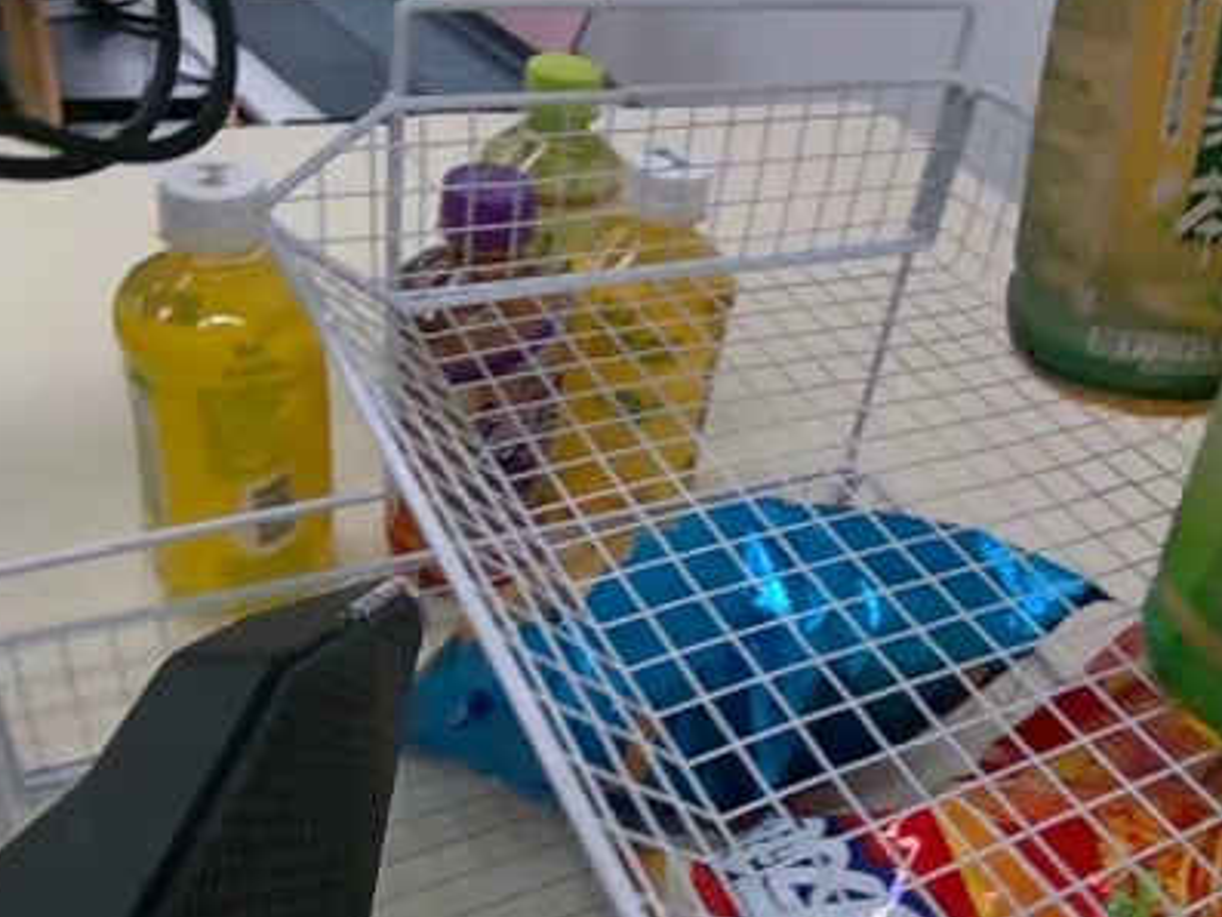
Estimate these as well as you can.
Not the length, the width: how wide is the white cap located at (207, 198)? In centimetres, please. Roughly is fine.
Looks like 3 cm.
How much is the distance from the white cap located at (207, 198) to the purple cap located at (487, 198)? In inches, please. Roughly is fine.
approx 3 in
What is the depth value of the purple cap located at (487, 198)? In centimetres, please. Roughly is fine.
I'd say 32 cm.
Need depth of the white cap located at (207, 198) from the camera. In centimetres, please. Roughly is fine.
The depth is 33 cm.
